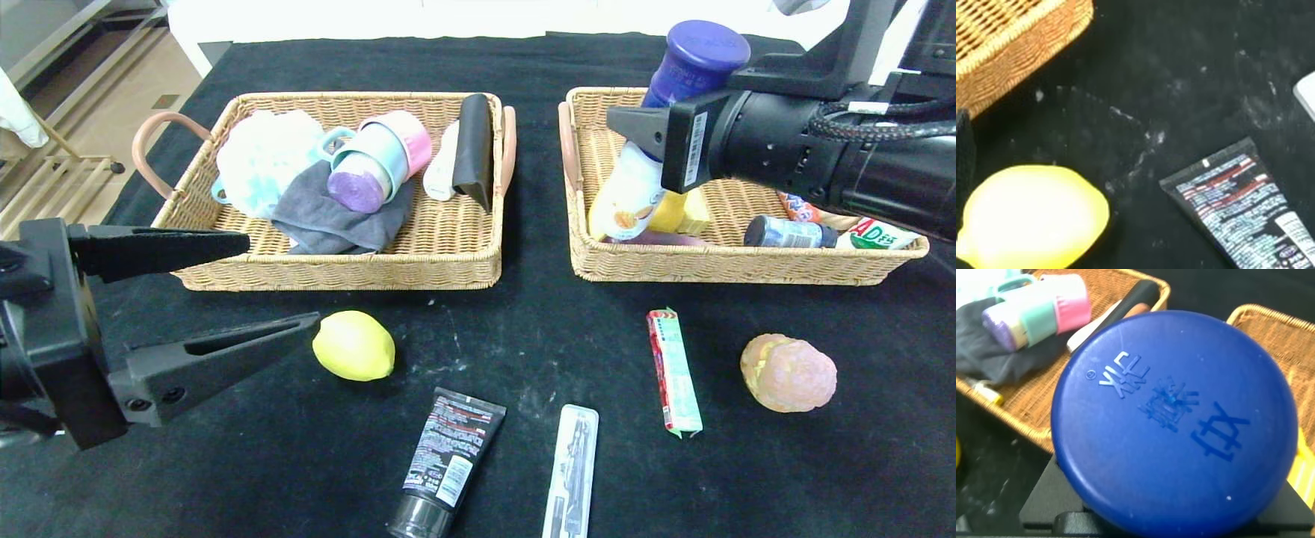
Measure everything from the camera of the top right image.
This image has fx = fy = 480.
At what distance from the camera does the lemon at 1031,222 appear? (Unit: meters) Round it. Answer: Depth: 0.25 m.
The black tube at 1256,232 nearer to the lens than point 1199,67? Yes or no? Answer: Yes
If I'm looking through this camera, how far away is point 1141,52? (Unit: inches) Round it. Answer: That's 14 in.
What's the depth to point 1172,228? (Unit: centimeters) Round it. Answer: 32 cm, roughly.
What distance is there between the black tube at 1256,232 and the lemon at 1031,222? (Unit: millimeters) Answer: Around 139 mm, point to point.
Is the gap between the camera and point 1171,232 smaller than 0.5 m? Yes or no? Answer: Yes
